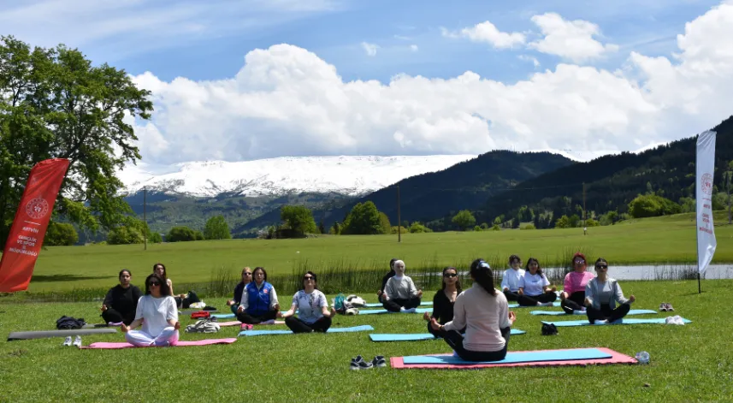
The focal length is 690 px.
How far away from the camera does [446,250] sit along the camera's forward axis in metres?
58.8

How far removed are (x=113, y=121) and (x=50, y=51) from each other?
5.22 meters

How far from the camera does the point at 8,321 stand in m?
18.0

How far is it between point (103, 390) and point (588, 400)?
5.72 metres

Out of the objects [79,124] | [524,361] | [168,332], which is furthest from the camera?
[79,124]

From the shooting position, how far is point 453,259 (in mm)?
48281

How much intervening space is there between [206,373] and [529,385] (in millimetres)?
4370

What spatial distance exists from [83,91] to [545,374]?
35803mm

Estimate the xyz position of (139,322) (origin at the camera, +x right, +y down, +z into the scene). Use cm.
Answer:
(-406, 216, 1234)

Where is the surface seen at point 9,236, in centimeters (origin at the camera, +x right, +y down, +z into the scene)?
(-946, 93, 1827)

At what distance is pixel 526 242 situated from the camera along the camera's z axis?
66438mm

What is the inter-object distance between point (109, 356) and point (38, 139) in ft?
93.0

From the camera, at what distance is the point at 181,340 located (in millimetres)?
13555

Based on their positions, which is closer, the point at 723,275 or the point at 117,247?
the point at 723,275

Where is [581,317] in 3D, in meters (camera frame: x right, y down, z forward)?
(4.79, 2.59, 15.36)

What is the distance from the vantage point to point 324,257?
53.3 meters

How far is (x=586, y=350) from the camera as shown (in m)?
10.1

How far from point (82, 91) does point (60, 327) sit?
26.4 meters

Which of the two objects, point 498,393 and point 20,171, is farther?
point 20,171

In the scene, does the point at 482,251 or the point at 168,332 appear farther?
the point at 482,251

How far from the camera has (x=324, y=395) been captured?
7.90 m

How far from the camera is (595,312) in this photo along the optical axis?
14.1m

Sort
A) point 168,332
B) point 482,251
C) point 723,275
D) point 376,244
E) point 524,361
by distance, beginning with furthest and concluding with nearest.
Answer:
point 376,244 → point 482,251 → point 723,275 → point 168,332 → point 524,361
